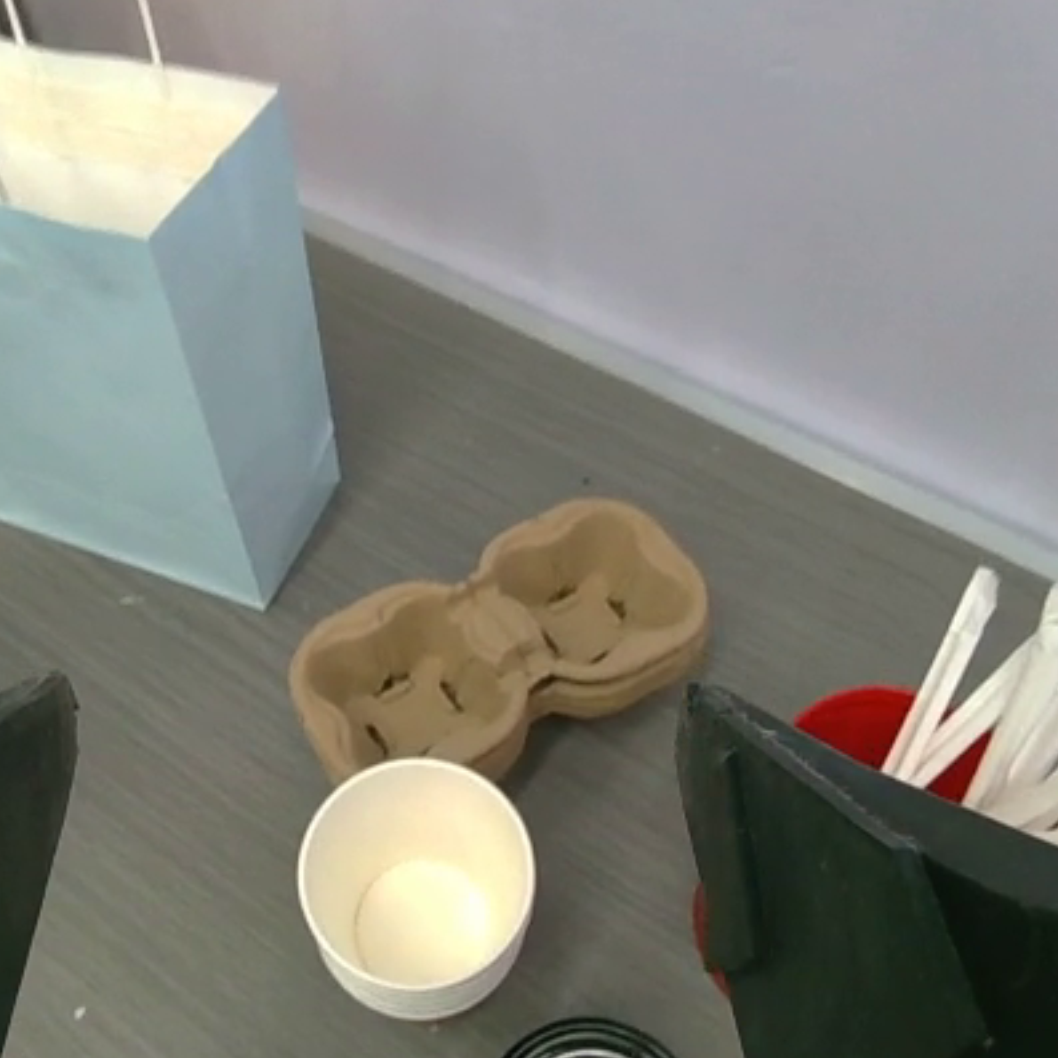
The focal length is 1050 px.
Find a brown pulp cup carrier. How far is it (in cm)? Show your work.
Pixel: (582, 611)
Endpoints: (312, 745), (691, 563)
Size in the image = sqrt((691 - 312)^2 + (745 - 563)^2) = 420 px
Real size ≈ 21.8 cm
Distance = focal length * real size / size in the image = 1050 * 21.8 / 420 = 54.5 cm
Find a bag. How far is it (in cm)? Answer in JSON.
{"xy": [59, 235], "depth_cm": 43.0}
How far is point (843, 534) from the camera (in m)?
0.631
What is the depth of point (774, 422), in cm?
68.8
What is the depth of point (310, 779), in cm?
56.8
